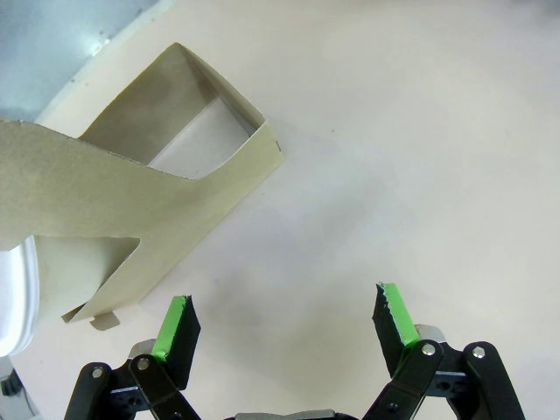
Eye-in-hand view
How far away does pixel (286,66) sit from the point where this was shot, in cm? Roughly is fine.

The depth is 25cm.

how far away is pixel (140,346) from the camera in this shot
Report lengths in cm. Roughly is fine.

10cm from the camera.

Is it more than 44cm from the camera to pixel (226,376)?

no

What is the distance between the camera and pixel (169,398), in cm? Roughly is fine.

Maybe 8cm.

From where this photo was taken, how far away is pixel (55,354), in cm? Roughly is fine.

The depth is 27cm.

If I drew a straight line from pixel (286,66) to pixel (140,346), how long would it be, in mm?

Around 238mm.

